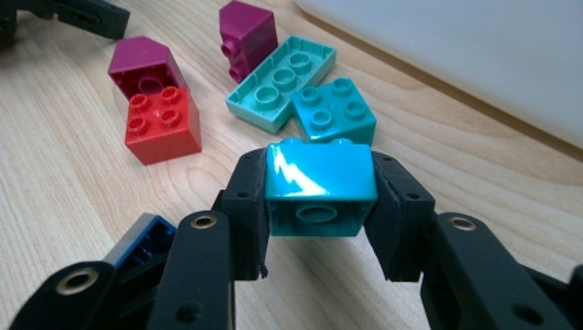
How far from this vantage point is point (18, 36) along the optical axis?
0.808ft

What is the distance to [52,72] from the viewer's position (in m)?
0.213

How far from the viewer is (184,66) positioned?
20.0 cm

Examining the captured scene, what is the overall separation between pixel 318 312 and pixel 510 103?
12.4 cm

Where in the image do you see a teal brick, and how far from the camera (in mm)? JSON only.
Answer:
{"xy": [321, 186], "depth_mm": 84}

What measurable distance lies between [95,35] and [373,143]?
9.18 inches

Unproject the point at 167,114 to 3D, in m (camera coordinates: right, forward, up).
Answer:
(-0.061, 0.146, 0.025)

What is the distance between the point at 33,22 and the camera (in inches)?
10.09

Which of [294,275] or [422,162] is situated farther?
[422,162]

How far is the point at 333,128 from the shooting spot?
5.22 inches

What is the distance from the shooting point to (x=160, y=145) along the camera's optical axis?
0.479 feet

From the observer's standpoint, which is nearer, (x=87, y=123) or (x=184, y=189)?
(x=184, y=189)

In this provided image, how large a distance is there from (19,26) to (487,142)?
361 millimetres

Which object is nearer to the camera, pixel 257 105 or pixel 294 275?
pixel 294 275

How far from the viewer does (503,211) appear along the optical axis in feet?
0.403

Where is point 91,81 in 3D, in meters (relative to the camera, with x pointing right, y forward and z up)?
(-0.135, 0.201, 0.056)

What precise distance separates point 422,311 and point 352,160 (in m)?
0.063

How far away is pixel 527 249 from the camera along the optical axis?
0.114 metres
